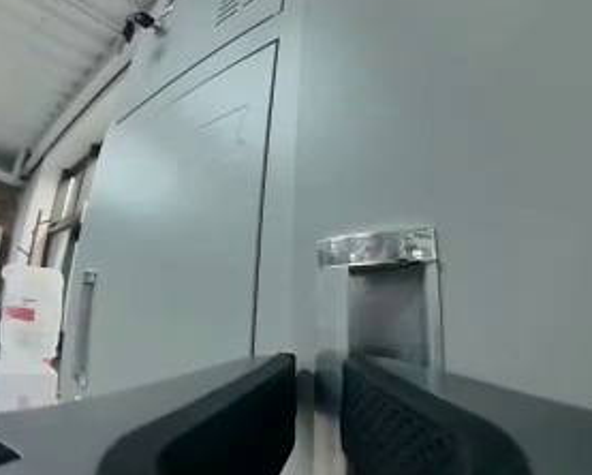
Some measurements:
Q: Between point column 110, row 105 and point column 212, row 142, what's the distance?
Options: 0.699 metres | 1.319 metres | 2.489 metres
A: 2.489 metres
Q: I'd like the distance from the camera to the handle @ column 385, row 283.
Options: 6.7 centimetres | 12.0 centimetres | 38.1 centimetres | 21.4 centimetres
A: 12.0 centimetres
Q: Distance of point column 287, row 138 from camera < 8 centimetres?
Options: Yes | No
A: No
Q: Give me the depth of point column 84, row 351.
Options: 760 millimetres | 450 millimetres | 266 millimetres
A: 266 millimetres
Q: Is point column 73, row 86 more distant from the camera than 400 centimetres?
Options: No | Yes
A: No
